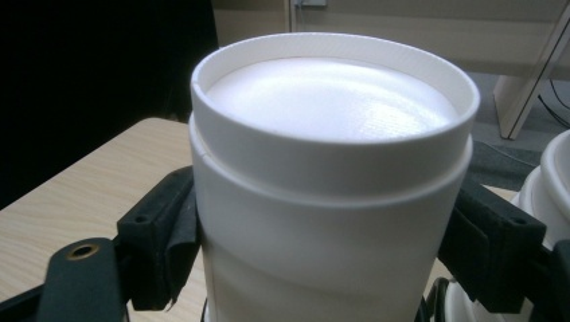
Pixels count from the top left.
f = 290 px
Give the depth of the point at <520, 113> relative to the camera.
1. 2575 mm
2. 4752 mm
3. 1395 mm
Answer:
3
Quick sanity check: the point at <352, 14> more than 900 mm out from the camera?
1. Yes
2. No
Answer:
1
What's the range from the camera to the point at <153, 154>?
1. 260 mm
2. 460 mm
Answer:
2
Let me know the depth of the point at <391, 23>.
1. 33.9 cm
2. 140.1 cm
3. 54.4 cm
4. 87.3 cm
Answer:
2
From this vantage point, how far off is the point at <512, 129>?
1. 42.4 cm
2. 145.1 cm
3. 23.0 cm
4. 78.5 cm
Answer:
2
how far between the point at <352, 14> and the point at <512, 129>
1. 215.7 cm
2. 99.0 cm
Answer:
2
